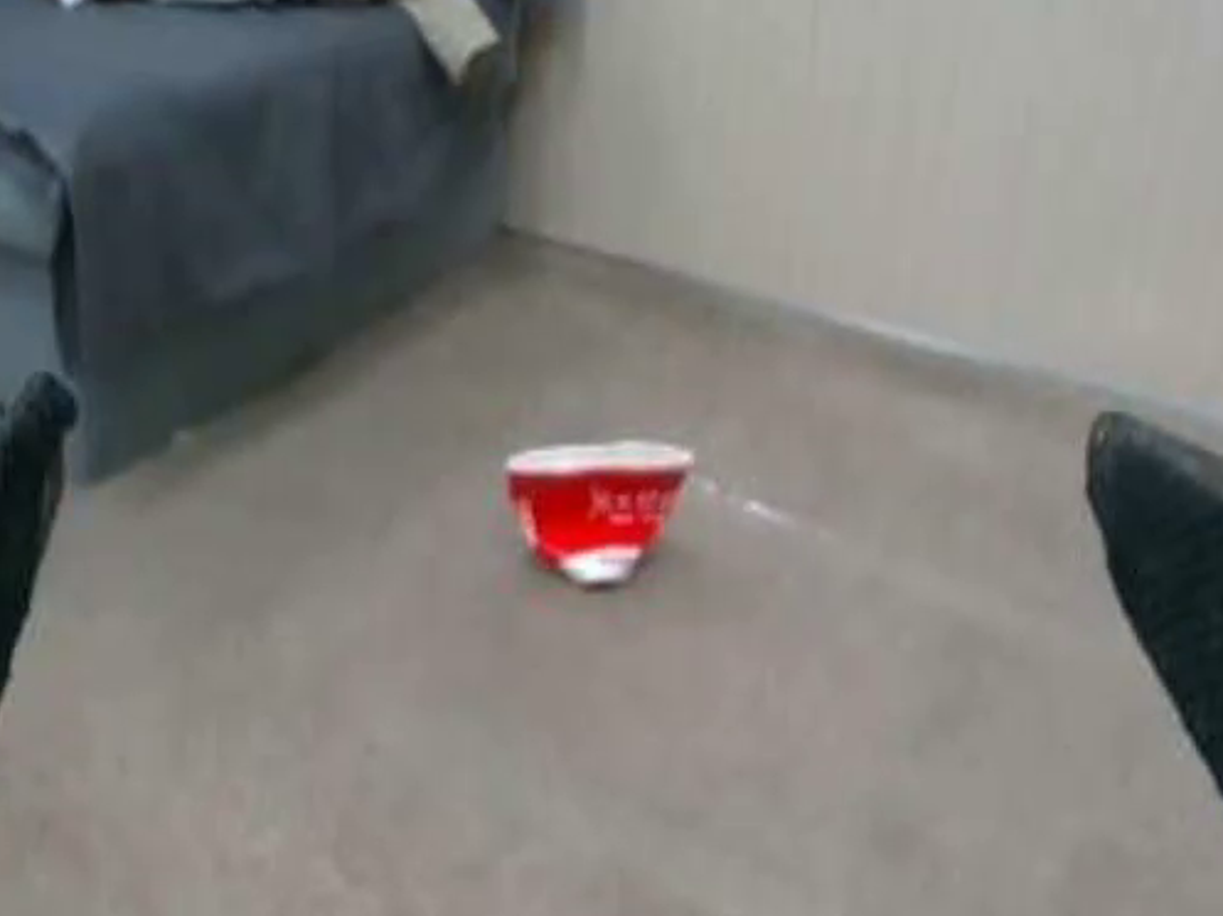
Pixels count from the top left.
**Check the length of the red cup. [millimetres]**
128 millimetres

